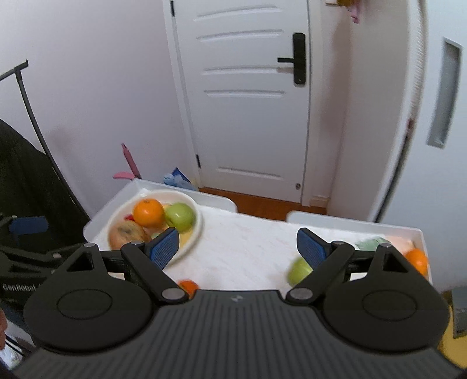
1. How far away does the green apple at <179, 215> sit from the point where this was shot? Reply in plain English.
In this image, the depth of the green apple at <179, 215> is roughly 381 millimeters.
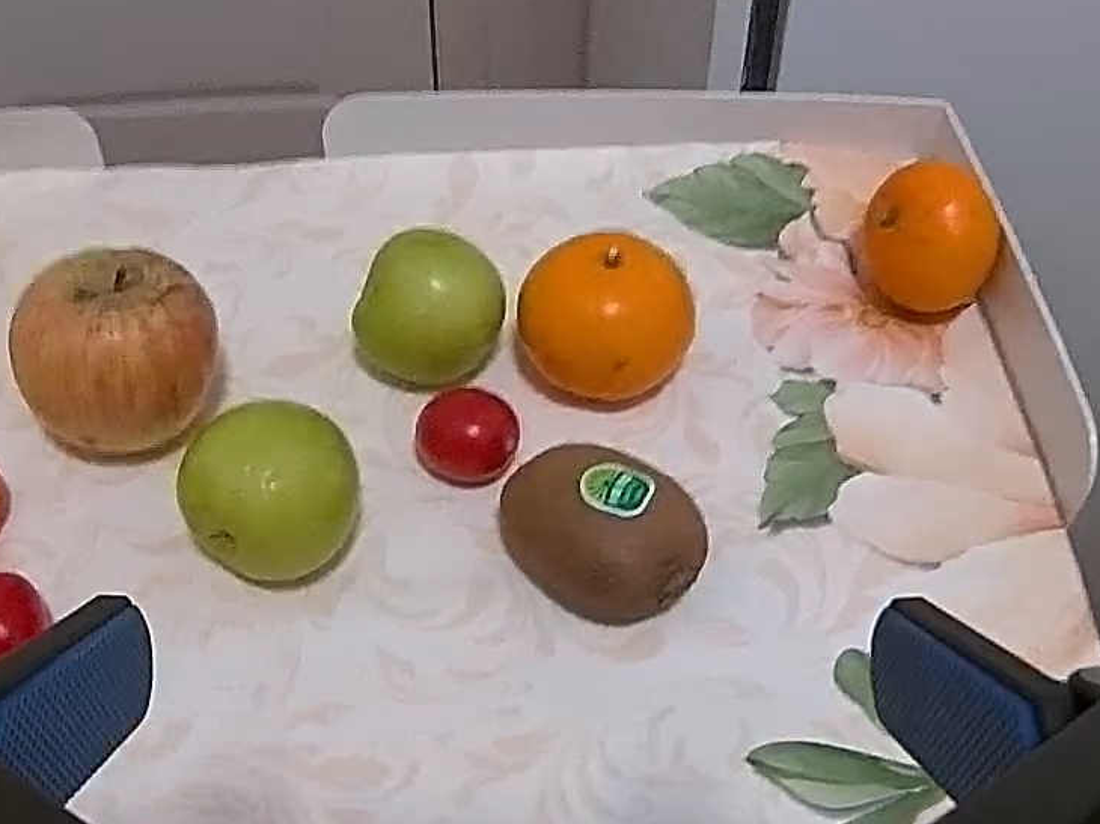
2. How far away does the kiwi sit from the point where this was shot? Reply in plain English.
In this image, the depth of the kiwi is roughly 317 millimeters.
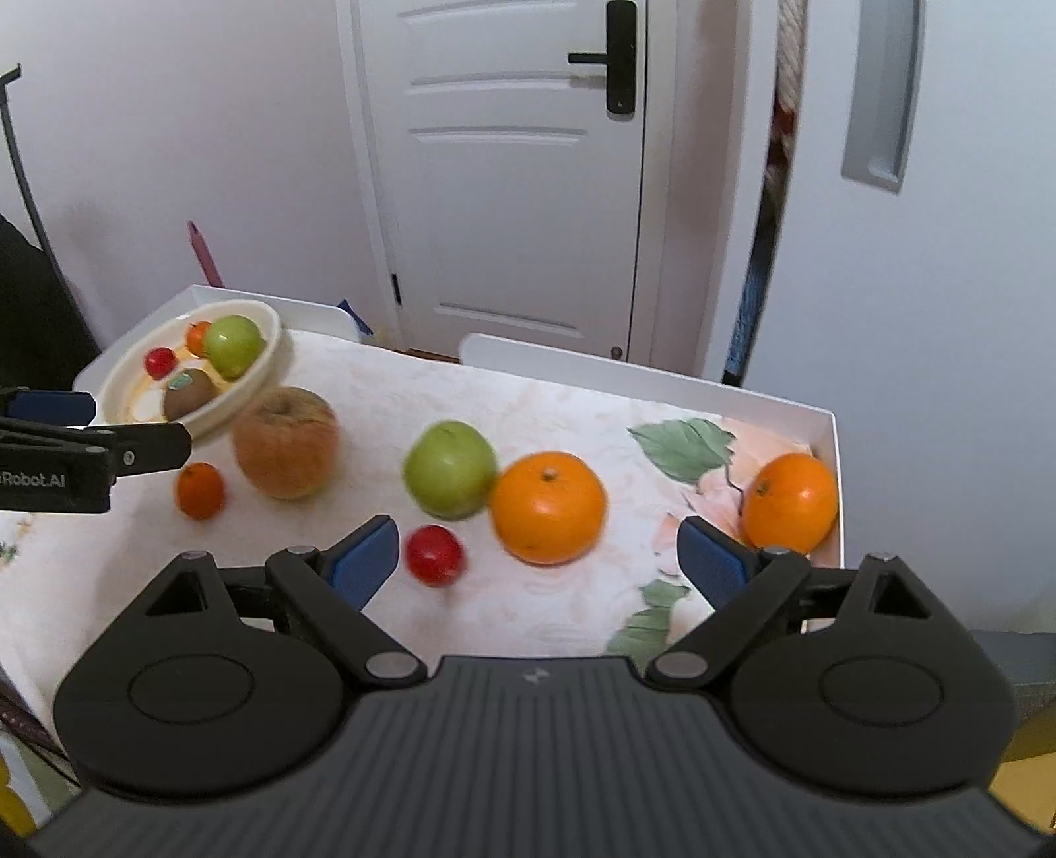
3. How far away does the orange at <548, 505> sit from the point where this was shot? Reply in plain English.
In this image, the depth of the orange at <548, 505> is roughly 234 millimeters.
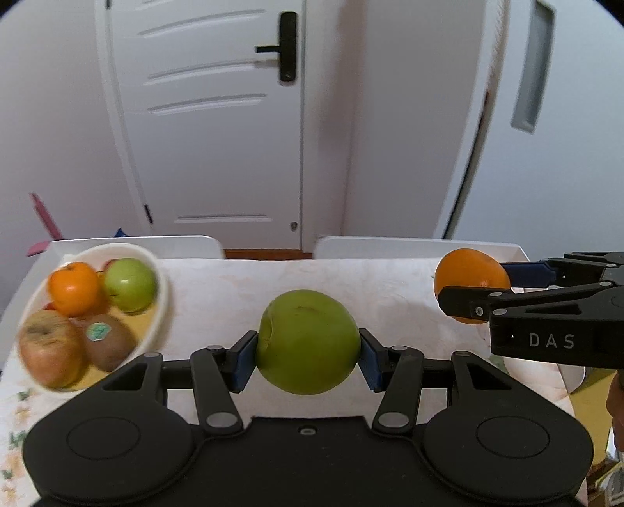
4. How far away does the round green apple at <308, 337> sit from the point where this was shot? Reply in plain English.
In this image, the depth of the round green apple at <308, 337> is roughly 117 millimeters.
